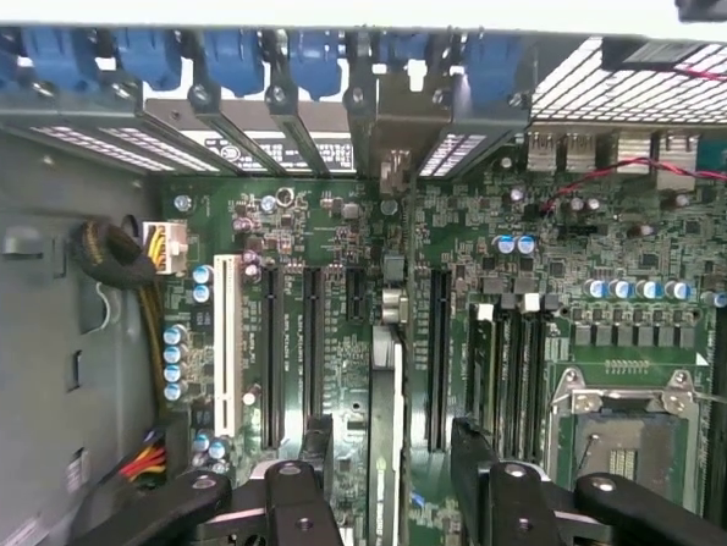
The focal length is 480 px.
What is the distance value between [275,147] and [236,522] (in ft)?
0.402

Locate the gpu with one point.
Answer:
[384,458]

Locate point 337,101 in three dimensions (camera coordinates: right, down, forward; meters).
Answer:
(-0.007, -0.044, 0.126)

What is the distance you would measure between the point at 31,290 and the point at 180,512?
11.0 cm

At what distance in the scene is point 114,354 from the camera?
0.681ft

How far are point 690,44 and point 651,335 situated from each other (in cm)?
17.9

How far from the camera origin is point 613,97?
16.6 centimetres

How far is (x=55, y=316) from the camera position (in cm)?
17.0

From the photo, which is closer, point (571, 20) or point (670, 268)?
point (571, 20)

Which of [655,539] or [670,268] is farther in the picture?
[670,268]

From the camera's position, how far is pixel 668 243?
233 millimetres

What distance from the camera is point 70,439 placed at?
0.585ft

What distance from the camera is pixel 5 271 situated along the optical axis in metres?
0.146

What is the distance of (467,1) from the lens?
0.272 feet

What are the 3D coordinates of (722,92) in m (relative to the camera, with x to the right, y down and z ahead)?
(0.120, -0.060, 0.157)

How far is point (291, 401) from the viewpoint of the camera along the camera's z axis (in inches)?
9.41

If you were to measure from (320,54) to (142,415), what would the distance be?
193 millimetres

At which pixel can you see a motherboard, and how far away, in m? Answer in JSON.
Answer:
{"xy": [350, 251], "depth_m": 0.236}

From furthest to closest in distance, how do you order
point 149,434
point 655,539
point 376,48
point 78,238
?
point 149,434 → point 78,238 → point 376,48 → point 655,539
